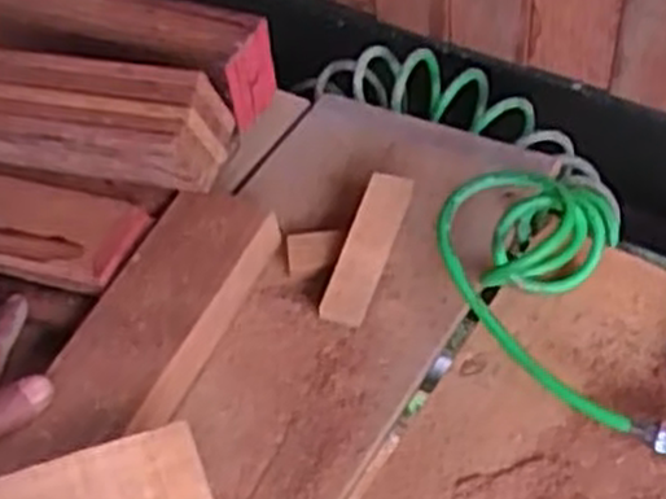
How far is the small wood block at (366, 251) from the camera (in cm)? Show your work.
Opposite edges: (397, 175), (335, 325)
True span ≈ 10.6 cm
Span in the image = √((397 − 335)² + (325 − 175)²) = 162 px
Focal length ≈ 980 px
Distance from the camera = focal length × true span / span in the image = 980 × 10.6 / 162 = 64.1 cm
